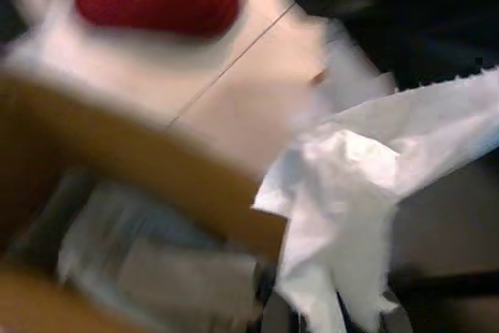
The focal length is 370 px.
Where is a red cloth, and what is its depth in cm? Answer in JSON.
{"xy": [192, 2], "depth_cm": 80.2}
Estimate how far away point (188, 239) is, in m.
0.565
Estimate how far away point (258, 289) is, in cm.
55.6
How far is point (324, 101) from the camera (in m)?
0.872
